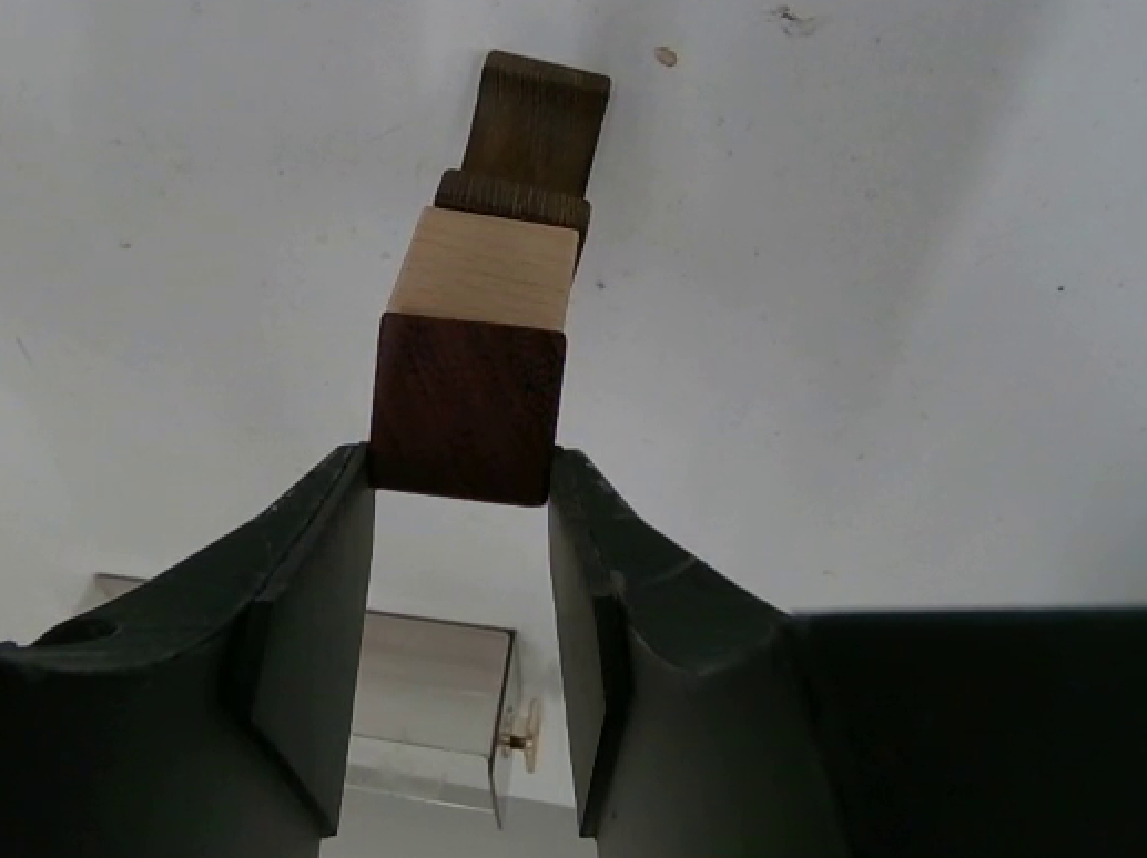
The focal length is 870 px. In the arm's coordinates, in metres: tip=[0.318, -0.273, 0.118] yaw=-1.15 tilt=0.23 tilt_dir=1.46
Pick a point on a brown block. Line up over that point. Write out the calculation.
Brown block: pixel (469, 391)
Going straight down, the gripper lands at: (458, 463)
Gap right in the picture ≈ 0.002 m
Gap up in the picture ≈ 0.017 m
Picture right, in the arm's axes = (cos(yaw), sin(yaw)) = (cos(-1.15), sin(-1.15)) = (0.408, -0.913)
Picture up, in the arm's axes = (-sin(yaw), cos(yaw)) = (0.913, 0.408)
Move = gap right × picture right + gap up × picture up = 0.002 × (0.408, -0.913) + 0.017 × (0.913, 0.408) = (0.016, 0.005) m
Goal = tip + move = (0.318, -0.273) + (0.016, 0.005) = (0.334, -0.268) m
Length of the move = √(0.016² + 0.005²) = 0.017 m
Already lined up (within 0.02 m)? 0.017 < 0.02, so yes
